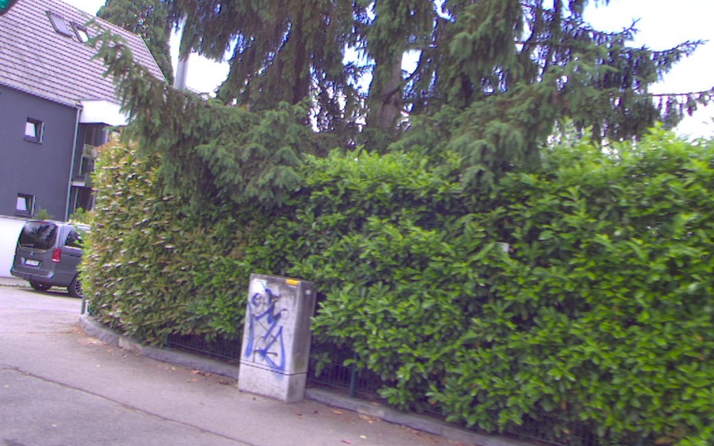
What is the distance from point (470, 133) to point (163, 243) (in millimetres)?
3622

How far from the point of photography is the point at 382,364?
589 cm

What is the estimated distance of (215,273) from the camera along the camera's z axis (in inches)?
277

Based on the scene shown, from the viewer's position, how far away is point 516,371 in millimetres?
5426

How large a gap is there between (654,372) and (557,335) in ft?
2.41

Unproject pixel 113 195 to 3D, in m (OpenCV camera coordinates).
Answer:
(-3.18, -0.34, 8.42)

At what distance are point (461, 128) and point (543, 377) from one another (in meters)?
2.29

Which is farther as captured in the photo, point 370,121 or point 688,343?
point 370,121

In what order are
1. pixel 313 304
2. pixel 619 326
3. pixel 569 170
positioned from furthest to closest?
pixel 313 304, pixel 569 170, pixel 619 326

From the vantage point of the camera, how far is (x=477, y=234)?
222 inches

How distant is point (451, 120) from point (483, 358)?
2246 mm

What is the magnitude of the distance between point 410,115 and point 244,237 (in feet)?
6.91

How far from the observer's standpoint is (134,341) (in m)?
7.71

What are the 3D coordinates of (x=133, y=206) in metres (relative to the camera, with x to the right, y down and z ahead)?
(-2.78, -0.19, 8.05)

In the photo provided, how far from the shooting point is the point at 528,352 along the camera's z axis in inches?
209

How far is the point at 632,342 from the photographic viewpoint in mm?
4916

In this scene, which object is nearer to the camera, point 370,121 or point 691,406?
point 691,406

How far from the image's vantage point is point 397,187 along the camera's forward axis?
20.1ft

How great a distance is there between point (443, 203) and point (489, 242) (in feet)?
1.84

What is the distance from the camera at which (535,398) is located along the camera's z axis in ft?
17.0

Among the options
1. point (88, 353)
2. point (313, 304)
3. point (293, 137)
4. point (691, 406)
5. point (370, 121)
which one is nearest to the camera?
point (691, 406)

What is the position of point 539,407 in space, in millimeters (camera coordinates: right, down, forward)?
(1553, 1516, 5538)

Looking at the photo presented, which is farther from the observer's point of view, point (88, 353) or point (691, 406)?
point (88, 353)
